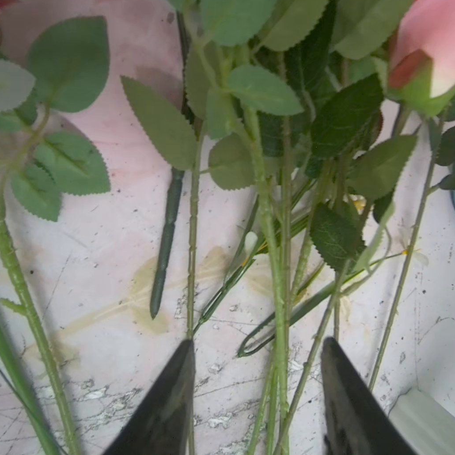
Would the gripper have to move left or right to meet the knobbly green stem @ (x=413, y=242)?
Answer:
I'd say right.
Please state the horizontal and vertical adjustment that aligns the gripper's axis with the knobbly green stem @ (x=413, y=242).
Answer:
Go 0.140 metres right and 0.074 metres down.
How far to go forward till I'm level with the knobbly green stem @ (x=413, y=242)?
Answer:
Something like 0.157 metres.
